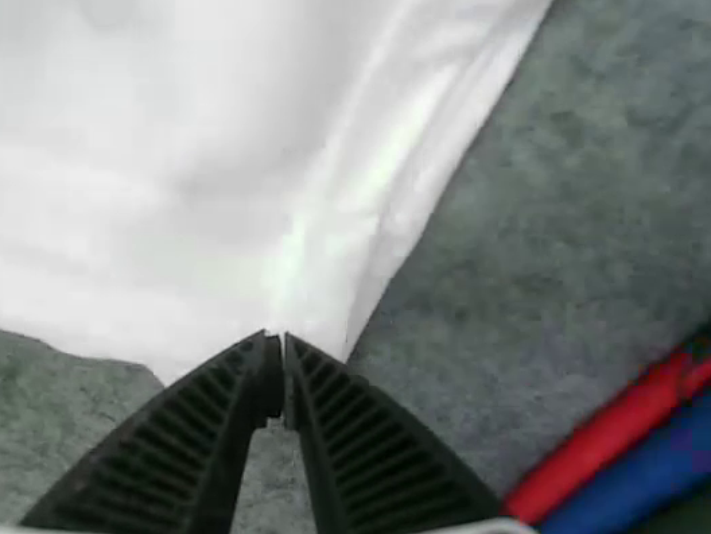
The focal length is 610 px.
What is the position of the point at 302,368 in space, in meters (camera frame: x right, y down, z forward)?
(-0.011, 0.020, 0.121)

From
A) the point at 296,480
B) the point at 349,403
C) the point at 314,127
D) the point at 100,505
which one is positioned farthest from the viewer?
the point at 296,480

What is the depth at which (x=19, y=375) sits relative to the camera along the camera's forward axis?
16.8 centimetres

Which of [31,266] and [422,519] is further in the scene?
[31,266]

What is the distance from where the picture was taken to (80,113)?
0.435 ft

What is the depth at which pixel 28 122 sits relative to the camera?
0.13m

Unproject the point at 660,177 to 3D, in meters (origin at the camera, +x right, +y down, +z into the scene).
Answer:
(0.067, -0.020, 0.139)

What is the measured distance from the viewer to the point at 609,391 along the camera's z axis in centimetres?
16.8

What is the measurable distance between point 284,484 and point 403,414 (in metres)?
0.10

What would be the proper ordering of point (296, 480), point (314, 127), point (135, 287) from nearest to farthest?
point (314, 127) → point (135, 287) → point (296, 480)

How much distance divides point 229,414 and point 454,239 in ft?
0.23

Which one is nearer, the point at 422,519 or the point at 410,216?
the point at 422,519

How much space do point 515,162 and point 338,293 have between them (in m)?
0.05

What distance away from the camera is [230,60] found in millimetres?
125

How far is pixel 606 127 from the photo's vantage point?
134mm

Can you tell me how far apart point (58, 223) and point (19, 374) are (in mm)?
52

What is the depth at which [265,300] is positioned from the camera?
148 millimetres

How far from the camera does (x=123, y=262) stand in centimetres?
15.0

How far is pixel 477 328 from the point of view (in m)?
0.16

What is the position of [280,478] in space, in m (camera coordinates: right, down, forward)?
(-0.023, 0.064, 0.186)

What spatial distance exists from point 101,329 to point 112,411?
0.03m

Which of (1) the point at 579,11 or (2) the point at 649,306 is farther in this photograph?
(2) the point at 649,306

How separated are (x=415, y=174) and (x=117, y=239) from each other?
7.4 centimetres
